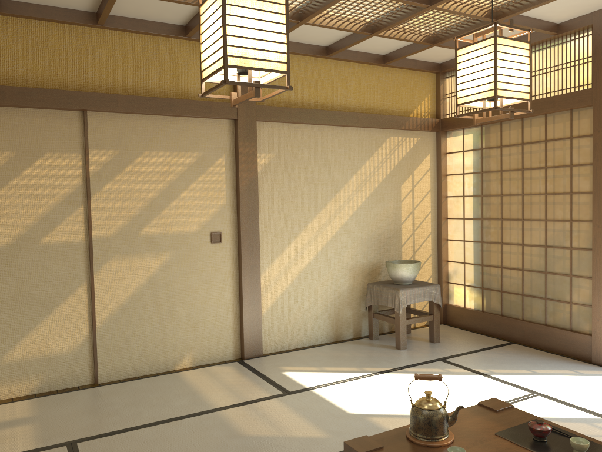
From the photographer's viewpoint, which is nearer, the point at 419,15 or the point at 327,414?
the point at 327,414

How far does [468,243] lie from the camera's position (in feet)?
19.0

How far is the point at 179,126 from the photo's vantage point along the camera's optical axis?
4573 mm

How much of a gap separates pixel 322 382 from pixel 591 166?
2.98m

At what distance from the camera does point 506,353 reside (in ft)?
15.9

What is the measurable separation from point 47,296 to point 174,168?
1459 mm

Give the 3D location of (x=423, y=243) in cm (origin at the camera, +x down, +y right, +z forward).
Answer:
(20, 141, 599)

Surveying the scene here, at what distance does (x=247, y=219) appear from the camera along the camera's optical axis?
4829mm

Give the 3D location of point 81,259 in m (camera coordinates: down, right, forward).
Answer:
(0.27, -1.79, 4.24)

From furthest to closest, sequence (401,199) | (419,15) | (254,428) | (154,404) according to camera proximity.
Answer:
1. (401,199)
2. (419,15)
3. (154,404)
4. (254,428)

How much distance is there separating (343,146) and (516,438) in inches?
140

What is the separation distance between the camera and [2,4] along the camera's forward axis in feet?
12.6

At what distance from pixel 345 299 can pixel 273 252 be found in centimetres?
100

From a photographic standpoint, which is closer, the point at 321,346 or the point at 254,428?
the point at 254,428

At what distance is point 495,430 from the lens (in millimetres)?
2494

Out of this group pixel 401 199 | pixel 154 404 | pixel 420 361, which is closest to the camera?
pixel 154 404

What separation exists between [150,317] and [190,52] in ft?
7.70

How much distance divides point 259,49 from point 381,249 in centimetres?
429

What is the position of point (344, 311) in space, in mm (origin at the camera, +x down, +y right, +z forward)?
(900, 461, 5486)

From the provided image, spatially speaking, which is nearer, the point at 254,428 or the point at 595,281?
the point at 254,428

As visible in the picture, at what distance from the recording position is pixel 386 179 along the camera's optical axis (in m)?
5.70

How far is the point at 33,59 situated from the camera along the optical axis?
158 inches

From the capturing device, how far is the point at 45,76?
13.3 feet
